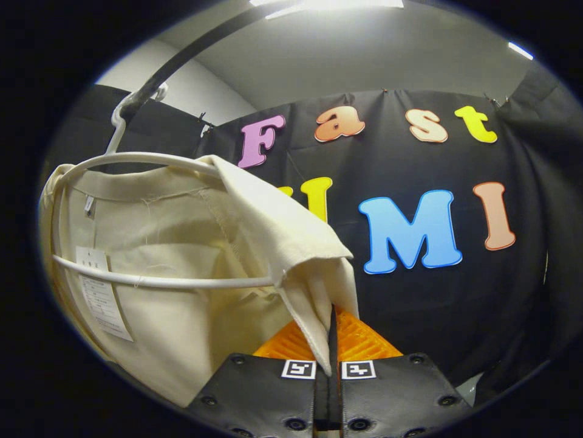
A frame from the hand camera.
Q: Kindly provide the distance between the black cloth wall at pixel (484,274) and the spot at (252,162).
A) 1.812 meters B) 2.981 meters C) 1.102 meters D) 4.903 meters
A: C
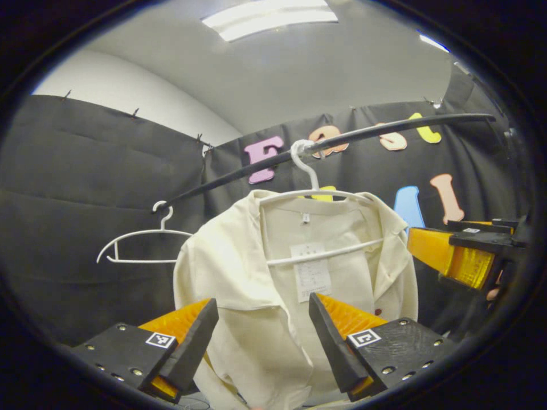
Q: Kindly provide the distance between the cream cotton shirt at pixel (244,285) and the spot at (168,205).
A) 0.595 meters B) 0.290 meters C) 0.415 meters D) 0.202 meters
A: C
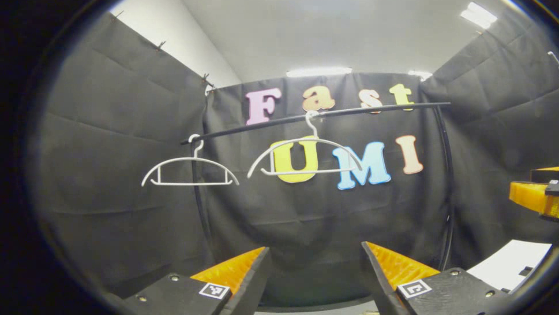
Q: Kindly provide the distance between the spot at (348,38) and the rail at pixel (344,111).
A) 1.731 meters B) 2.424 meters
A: B
